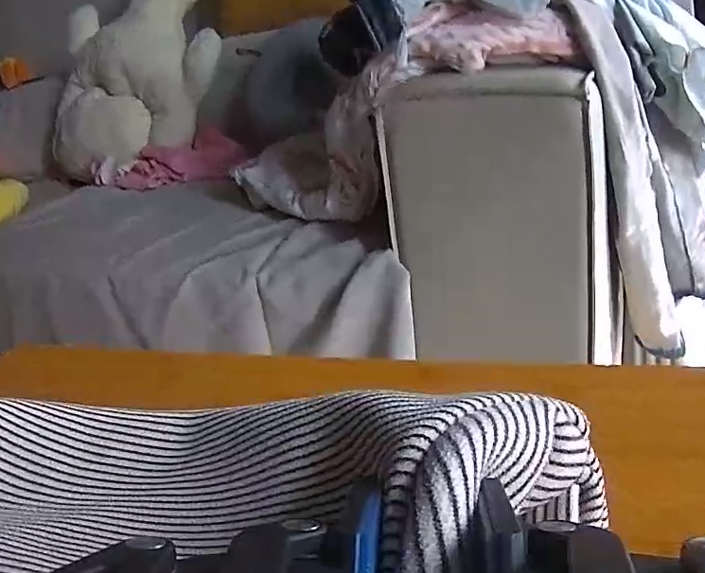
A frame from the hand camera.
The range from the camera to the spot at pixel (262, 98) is 1.400m.
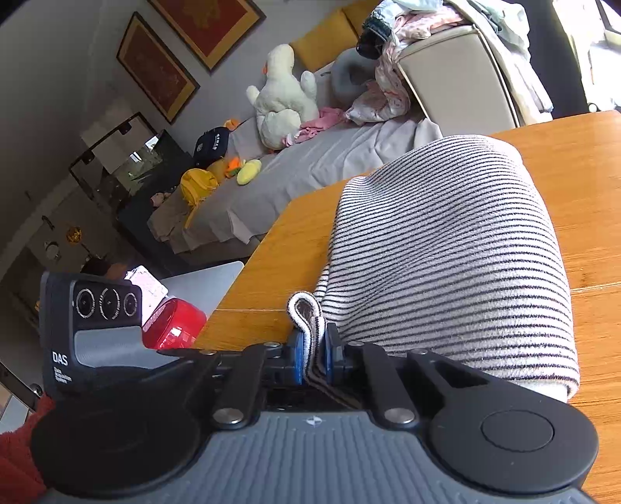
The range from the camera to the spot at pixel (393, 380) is 0.070m.
